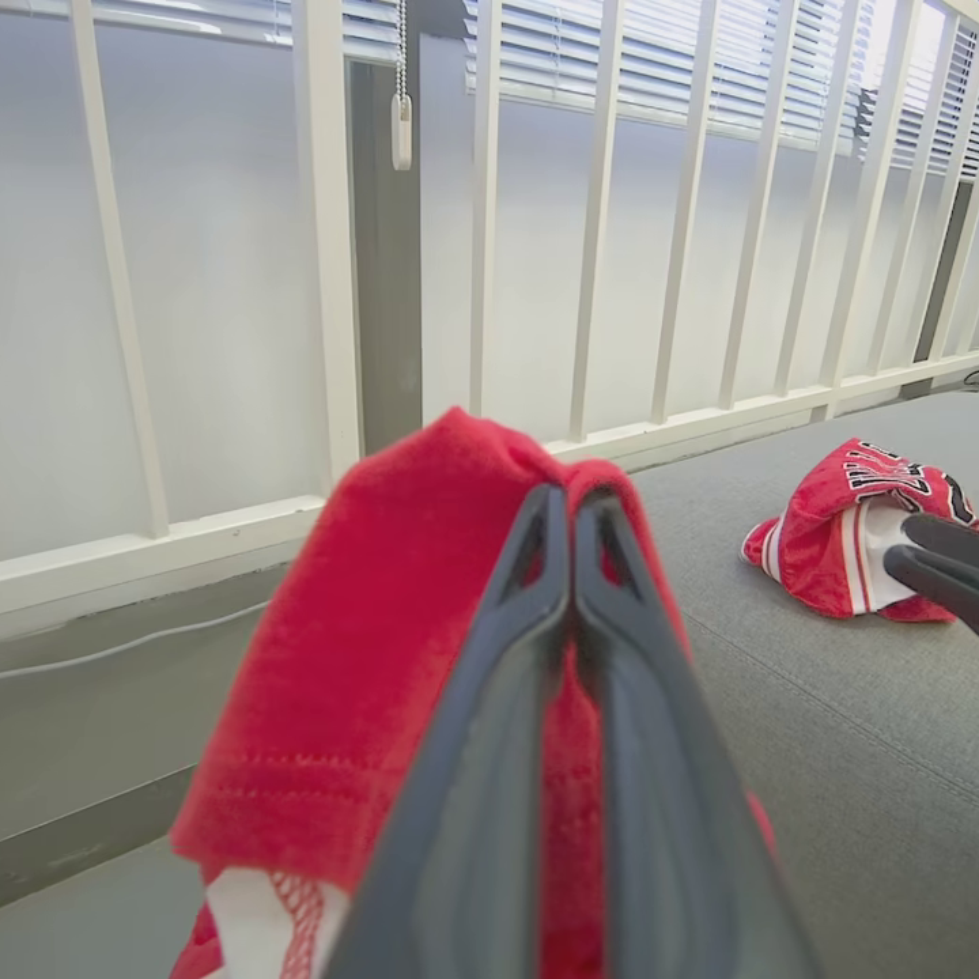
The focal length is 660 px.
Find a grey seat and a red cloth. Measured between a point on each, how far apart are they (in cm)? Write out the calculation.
Grey seat: pixel (974, 813), depth ≈ 38.4 cm
Red cloth: pixel (816, 545), depth ≈ 50.7 cm
Difference across the image ≈ 15.4 cm
Depth difference = 50.7 − 38.4 = 12.3 cm
Distance = √(difference across the image² + depth difference²) = √(15.4² + 12.3²) = 19.7 cm
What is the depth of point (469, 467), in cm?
10.7
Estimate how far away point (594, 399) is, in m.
1.260
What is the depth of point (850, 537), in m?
0.500
